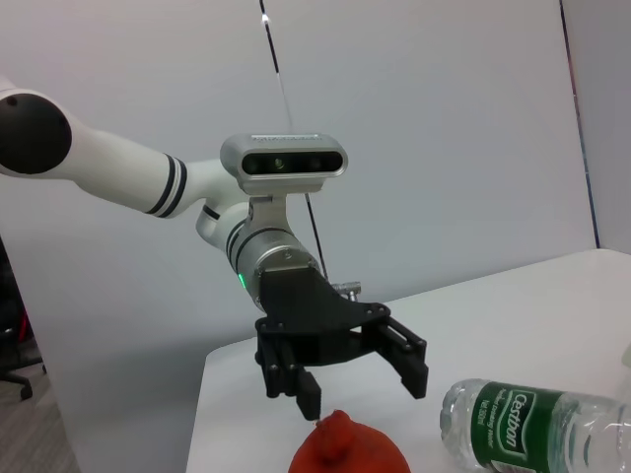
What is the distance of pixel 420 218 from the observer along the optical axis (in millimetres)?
851

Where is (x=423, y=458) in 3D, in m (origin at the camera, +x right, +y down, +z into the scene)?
(0.077, 0.168, 0.456)

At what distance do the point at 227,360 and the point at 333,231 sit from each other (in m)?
0.230

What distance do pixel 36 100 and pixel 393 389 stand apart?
1.295ft

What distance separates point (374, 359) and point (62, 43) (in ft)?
1.775

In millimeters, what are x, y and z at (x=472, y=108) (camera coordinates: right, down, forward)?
(207, -178, 826)

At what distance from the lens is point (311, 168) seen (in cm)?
41.8

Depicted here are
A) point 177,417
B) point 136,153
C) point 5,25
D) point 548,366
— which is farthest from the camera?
point 177,417

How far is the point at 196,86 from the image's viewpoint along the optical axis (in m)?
0.779

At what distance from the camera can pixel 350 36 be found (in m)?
0.793

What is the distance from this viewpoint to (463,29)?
0.805 m

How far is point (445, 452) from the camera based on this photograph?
0.457m

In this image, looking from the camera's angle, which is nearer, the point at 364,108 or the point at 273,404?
the point at 273,404

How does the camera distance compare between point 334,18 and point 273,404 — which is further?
point 334,18

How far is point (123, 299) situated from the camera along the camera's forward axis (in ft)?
2.630

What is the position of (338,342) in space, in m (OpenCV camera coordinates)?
(0.011, 0.068, 0.389)

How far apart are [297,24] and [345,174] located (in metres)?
0.207

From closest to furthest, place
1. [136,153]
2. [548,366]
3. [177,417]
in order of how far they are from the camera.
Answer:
[136,153] < [548,366] < [177,417]

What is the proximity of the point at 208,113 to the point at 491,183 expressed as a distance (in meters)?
0.404

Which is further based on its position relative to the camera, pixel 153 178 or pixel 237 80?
pixel 237 80

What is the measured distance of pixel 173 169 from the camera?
1.579 ft

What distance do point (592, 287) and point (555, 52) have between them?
12.79 inches

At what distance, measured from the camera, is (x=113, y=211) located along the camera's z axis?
783 mm
